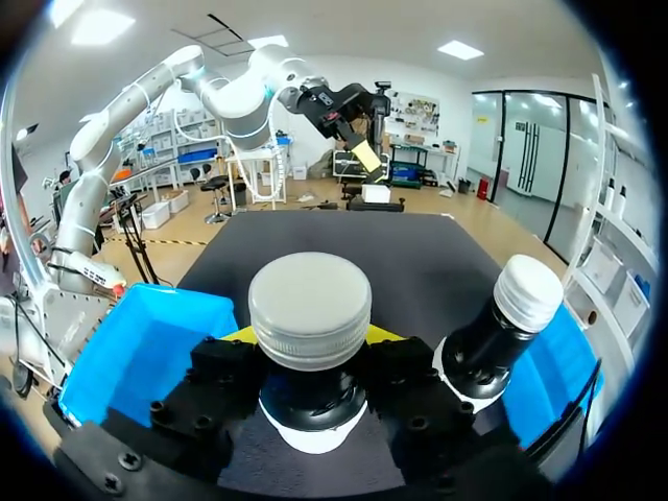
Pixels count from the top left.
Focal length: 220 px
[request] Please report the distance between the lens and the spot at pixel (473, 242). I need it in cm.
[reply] 49.3 cm, roughly.
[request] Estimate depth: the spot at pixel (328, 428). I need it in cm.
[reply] That's 7.6 cm.
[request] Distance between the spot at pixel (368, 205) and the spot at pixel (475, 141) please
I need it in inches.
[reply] 140.0 in
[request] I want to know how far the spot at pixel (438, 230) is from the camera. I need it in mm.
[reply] I'd estimate 546 mm.
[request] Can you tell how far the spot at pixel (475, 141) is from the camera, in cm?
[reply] Somewhere near 356.7 cm.
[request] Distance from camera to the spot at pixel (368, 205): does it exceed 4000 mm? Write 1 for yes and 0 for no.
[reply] 0
